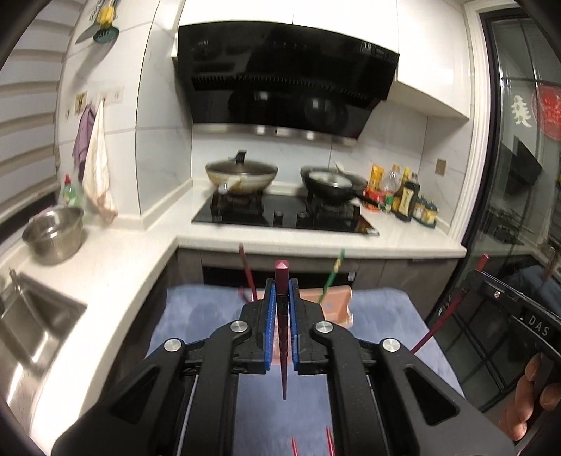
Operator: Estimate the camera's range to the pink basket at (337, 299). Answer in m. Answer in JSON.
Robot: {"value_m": 0.401}
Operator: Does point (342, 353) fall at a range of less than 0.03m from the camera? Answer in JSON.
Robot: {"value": false}
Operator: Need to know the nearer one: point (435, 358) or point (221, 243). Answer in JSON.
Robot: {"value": "point (435, 358)"}
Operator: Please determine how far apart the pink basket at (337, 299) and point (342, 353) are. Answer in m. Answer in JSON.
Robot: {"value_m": 0.365}
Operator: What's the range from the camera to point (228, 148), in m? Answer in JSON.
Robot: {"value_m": 1.130}
